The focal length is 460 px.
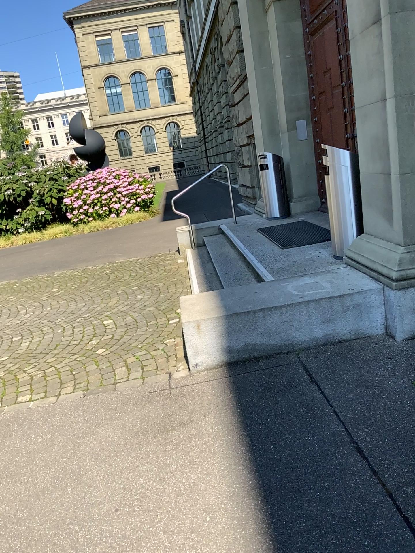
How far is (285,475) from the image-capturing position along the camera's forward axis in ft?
7.17

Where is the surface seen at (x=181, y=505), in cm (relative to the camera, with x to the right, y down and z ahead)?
(-11, 108, 213)

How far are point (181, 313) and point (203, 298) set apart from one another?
22cm

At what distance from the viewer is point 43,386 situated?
3607 millimetres

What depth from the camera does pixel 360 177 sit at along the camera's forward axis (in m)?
3.75

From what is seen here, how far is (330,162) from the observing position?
13.2 ft

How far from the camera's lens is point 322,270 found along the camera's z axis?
3.97m

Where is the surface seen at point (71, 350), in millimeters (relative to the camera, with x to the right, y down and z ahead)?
(-1220, 718, 4180)

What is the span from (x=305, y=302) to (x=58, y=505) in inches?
78.9

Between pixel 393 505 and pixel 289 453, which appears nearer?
pixel 393 505

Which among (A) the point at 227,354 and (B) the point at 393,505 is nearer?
(B) the point at 393,505

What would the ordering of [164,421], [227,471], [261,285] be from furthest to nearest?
[261,285], [164,421], [227,471]

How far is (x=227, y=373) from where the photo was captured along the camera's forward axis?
3.27m

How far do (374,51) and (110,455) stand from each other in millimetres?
3164

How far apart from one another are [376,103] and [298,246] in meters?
1.89

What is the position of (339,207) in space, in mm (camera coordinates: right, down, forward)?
(1164, -553, 4059)

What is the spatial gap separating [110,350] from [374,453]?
2.55 metres

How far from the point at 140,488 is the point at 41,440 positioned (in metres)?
0.86

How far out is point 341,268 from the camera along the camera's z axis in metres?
3.89

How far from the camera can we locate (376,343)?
3.31 metres

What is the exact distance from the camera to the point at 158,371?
12.1 feet

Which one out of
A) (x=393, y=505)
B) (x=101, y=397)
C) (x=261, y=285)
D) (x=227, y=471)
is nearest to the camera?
(x=393, y=505)
